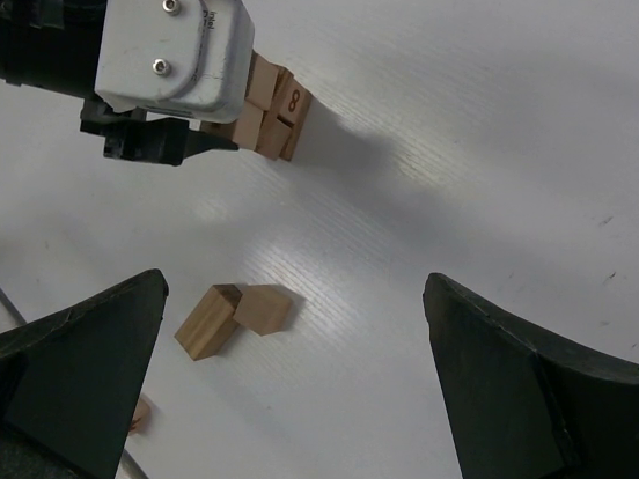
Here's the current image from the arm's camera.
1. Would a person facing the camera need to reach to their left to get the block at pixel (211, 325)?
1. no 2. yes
1
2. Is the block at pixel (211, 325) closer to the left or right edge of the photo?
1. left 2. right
1
